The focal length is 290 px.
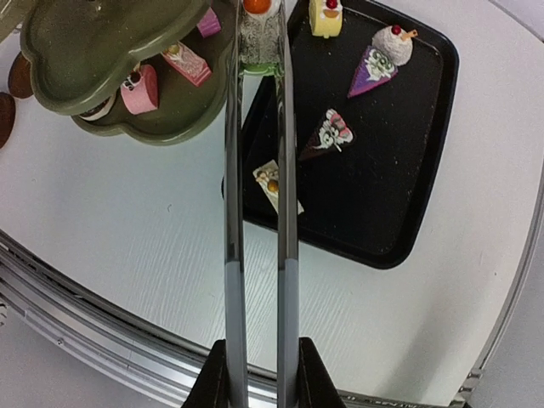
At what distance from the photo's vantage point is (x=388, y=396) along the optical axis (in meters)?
0.349

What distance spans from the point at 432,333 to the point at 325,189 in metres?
0.262

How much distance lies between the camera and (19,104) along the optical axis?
359 millimetres

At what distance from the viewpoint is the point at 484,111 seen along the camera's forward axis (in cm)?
33.9

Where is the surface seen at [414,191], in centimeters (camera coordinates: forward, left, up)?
(34.2, -19.0, 1.6)

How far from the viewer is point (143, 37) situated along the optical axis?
0.212 meters

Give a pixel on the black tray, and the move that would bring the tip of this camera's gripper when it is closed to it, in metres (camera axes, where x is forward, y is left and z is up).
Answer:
(408, 195), offset (0.251, -0.183, 0.063)

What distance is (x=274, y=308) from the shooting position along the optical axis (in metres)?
0.351

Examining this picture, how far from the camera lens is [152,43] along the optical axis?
0.206m

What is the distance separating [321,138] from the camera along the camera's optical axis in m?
0.316

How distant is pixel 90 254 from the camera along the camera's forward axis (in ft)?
1.173

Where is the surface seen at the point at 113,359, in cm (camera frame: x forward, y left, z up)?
(34.7, 22.3, -22.8)

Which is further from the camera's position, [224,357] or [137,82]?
[137,82]

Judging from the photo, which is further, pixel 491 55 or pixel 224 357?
pixel 491 55

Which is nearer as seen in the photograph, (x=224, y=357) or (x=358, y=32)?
(x=224, y=357)

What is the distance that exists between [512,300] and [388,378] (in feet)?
0.821

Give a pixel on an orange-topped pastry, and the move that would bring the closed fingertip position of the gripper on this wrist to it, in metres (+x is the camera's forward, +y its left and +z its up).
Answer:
(259, 38), offset (0.012, 0.002, 0.119)

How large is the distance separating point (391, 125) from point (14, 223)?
1.962 feet

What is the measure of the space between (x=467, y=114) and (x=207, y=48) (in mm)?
376
